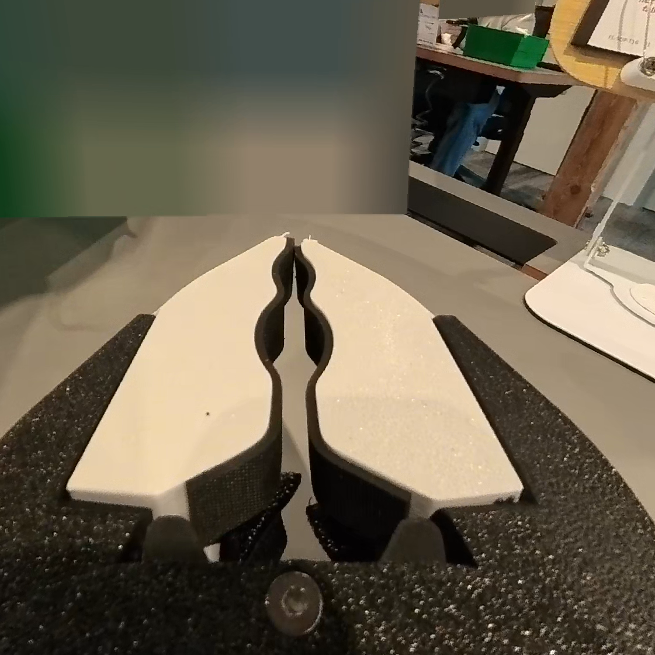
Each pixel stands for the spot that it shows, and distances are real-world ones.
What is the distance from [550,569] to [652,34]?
0.390 meters

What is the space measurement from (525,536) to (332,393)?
0.106ft

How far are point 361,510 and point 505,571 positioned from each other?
0.021m

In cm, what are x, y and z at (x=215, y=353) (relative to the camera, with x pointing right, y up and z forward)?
(-2.1, -0.4, 8.5)

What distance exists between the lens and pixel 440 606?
0.172 ft

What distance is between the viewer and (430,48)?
1679 mm

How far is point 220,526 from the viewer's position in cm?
7.3

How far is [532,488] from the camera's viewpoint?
2.69 inches

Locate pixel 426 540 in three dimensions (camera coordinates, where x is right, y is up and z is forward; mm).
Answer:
(11, -25, 61)

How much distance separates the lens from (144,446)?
6.9cm

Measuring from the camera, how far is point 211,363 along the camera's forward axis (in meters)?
0.083

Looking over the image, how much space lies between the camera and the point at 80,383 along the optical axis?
78 mm

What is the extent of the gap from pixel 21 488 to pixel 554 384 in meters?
0.287

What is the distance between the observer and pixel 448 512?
6.5cm

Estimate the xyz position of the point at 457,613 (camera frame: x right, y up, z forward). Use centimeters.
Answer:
(1.3, -2.8, 5.2)

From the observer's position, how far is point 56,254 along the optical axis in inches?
11.18
